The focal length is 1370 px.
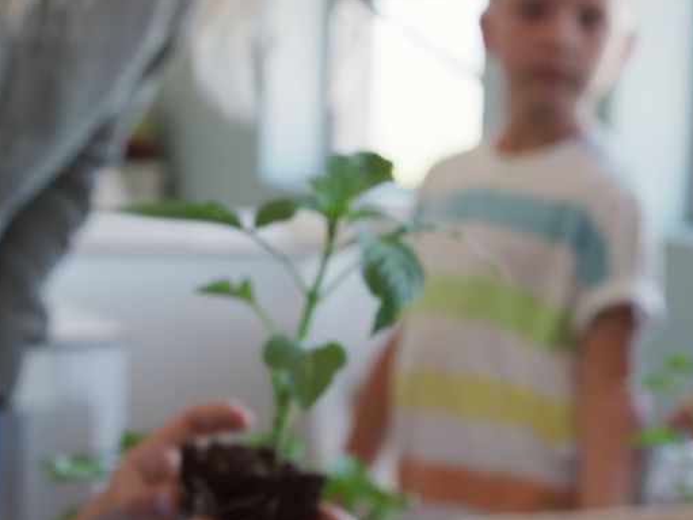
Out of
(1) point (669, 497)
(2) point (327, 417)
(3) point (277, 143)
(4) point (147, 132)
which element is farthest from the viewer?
(4) point (147, 132)

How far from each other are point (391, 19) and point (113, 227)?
2.37 m

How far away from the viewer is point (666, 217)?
363 cm

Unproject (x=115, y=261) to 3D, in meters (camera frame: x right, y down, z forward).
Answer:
(-0.51, 0.00, 3.13)

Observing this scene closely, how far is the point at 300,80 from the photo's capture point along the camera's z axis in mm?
6041

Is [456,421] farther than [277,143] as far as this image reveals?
No

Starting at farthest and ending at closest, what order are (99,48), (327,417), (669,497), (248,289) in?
(327,417) > (99,48) > (669,497) > (248,289)

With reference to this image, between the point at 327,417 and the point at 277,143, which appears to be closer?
the point at 327,417

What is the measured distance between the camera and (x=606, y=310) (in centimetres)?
156

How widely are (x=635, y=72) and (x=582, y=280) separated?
2141mm

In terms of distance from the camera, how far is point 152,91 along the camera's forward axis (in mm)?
1601

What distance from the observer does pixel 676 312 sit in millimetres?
3419

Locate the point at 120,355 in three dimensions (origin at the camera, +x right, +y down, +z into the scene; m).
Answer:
(-0.44, 0.18, 2.71)

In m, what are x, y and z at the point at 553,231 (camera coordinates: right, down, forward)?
(0.25, -0.03, 1.62)

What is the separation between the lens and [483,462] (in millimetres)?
1657

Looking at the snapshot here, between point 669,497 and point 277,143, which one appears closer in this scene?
point 669,497

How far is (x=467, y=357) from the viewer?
1674mm

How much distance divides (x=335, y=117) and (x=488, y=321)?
442 cm

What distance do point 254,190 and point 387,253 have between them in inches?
213

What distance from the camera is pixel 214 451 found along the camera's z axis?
801mm

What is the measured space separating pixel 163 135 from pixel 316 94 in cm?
134

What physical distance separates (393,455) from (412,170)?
135 inches

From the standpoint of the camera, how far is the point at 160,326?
313cm
